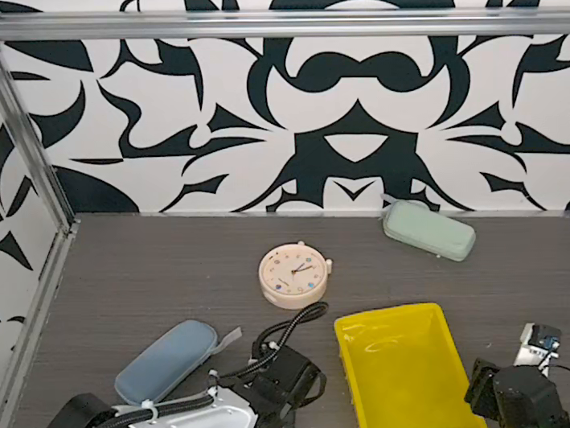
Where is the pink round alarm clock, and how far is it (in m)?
(293, 276), 1.107 m
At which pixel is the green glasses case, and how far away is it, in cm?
(449, 239), 116.8 cm
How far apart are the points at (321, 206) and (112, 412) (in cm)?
81.6
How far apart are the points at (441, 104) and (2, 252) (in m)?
0.818
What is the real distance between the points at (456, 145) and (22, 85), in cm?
78.0
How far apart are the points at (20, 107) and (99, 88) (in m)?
0.145
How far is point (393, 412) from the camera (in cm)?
95.3
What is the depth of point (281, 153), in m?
1.162
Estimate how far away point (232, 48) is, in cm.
100.6
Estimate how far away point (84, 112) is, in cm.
110.2
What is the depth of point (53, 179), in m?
1.194
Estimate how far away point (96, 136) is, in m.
1.139
